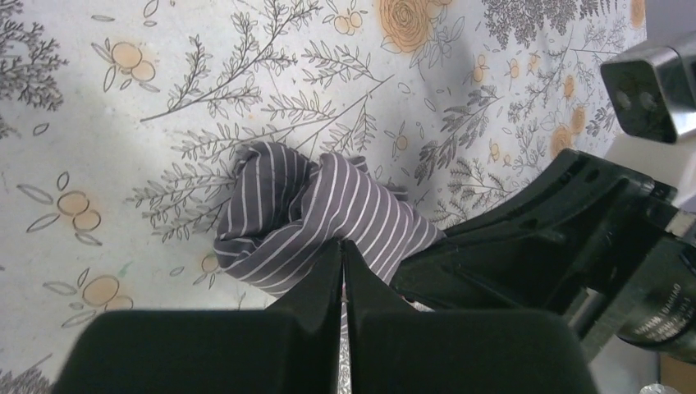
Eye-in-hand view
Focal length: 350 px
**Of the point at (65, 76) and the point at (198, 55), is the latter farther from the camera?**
Yes

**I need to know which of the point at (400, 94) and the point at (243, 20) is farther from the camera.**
the point at (400, 94)

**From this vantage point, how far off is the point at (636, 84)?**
Looks like 159 millimetres.

